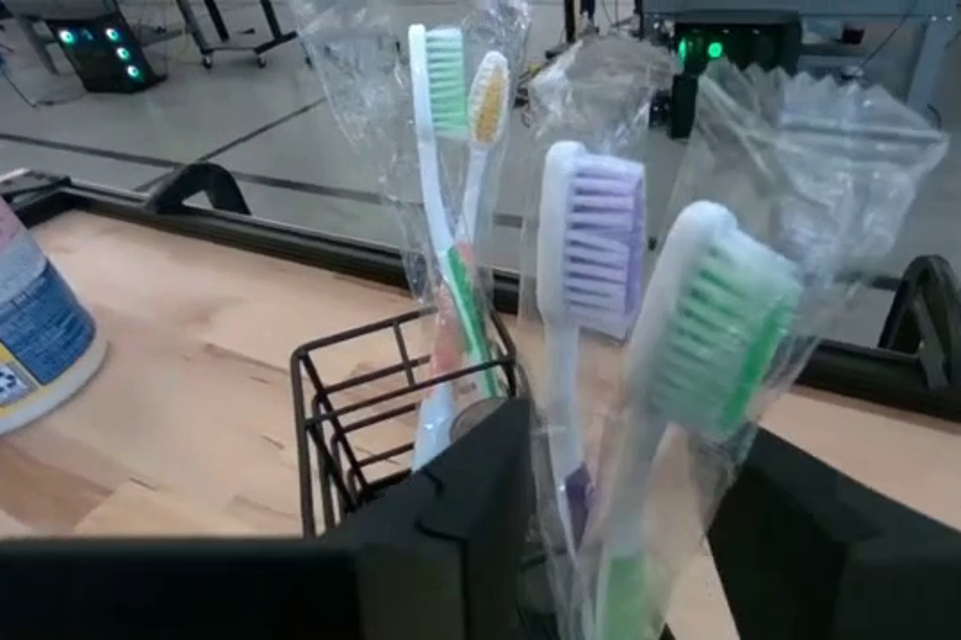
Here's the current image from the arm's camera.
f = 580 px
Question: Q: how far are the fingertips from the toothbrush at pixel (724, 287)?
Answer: 44 millimeters

